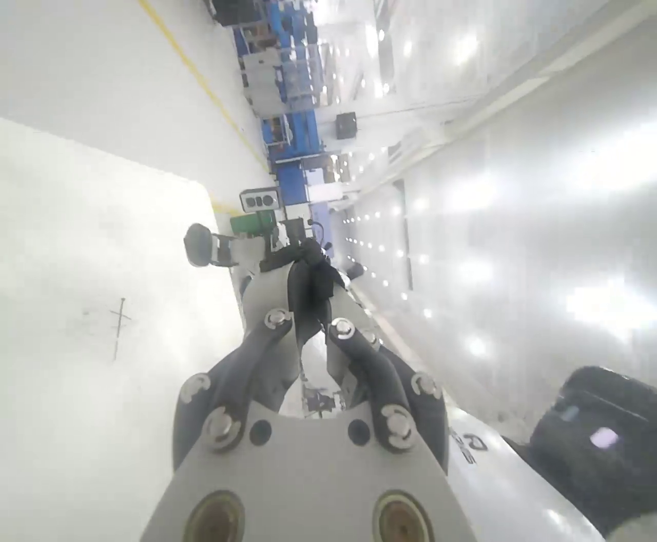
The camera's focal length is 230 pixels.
how far is it pixel 46,16 to pixel 185,140
[m] approximately 1.06 m
Tell me the distance from the camera to pixel 226,52. [m] approximately 3.68 m
From this vantage point, how far off is pixel 46,16? [m] approximately 1.01 m
